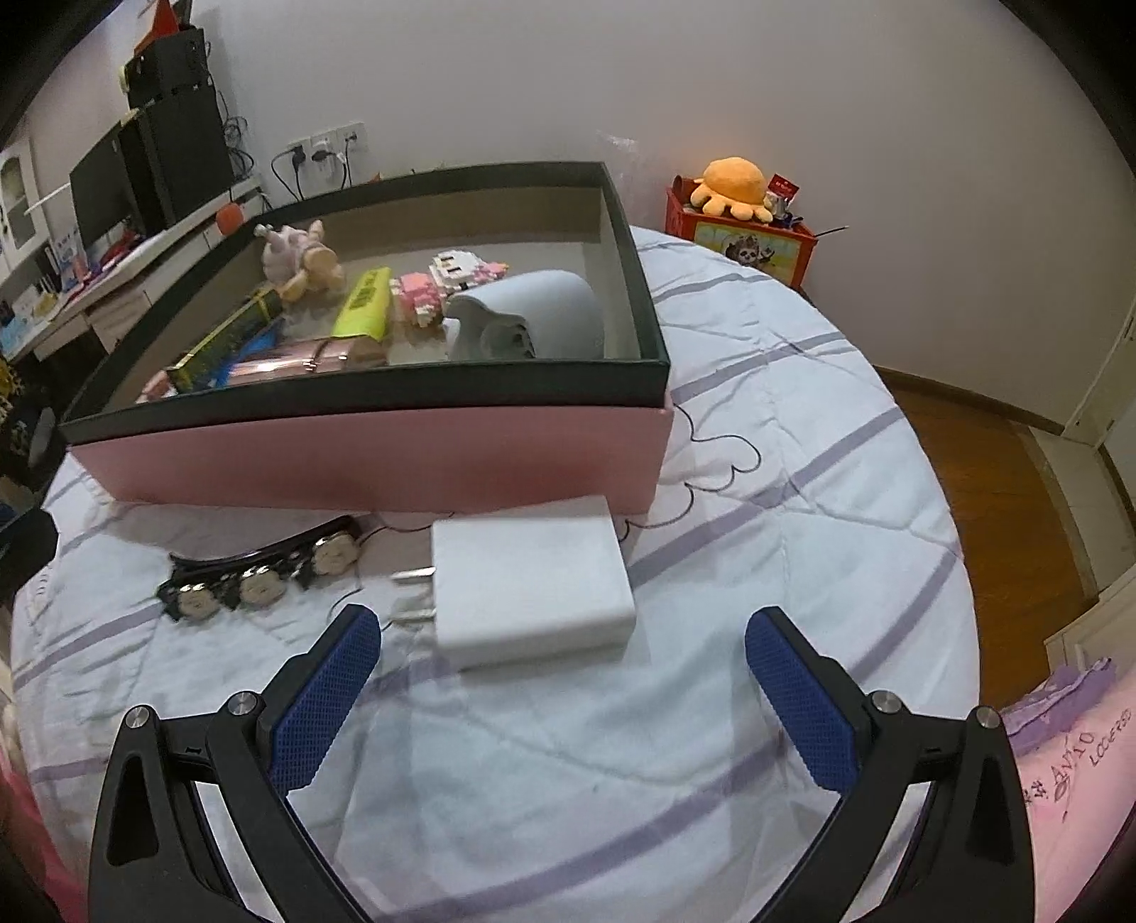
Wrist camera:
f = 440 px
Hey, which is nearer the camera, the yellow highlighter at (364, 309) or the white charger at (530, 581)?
white charger
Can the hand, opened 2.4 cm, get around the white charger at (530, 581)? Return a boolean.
False
